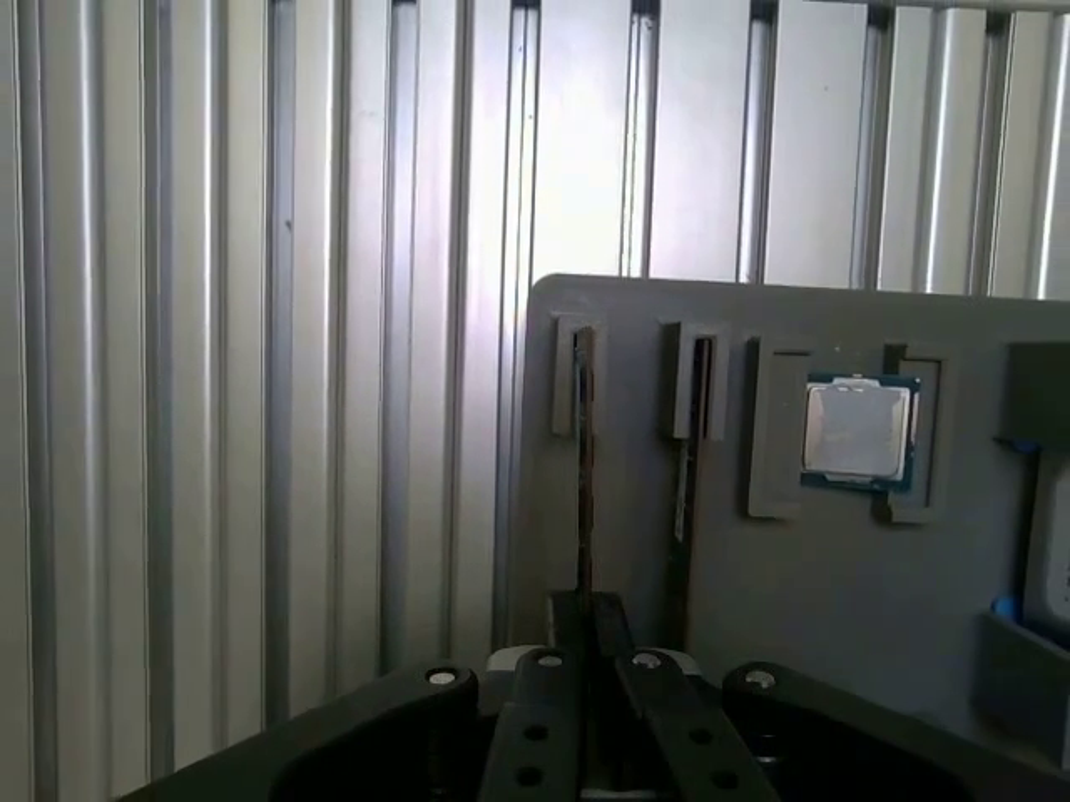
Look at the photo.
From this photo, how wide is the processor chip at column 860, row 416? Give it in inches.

approx. 1.3 inches

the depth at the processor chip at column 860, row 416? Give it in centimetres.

approx. 20.8 centimetres

